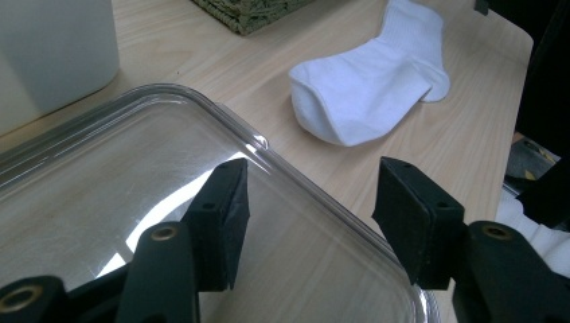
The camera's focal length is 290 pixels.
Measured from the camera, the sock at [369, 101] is 22.8 centimetres away.
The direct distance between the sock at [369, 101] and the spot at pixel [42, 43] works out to 19.8 centimetres.
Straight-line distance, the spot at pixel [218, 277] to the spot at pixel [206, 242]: 1.1 centimetres.
